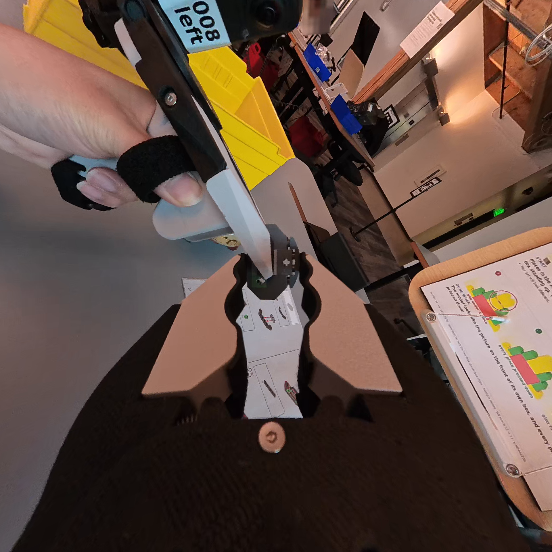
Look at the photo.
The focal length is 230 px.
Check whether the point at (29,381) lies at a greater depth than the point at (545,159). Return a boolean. false
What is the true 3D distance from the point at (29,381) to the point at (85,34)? ~27.2 cm
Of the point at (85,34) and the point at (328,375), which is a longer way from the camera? the point at (85,34)
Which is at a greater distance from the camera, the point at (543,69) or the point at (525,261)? the point at (543,69)
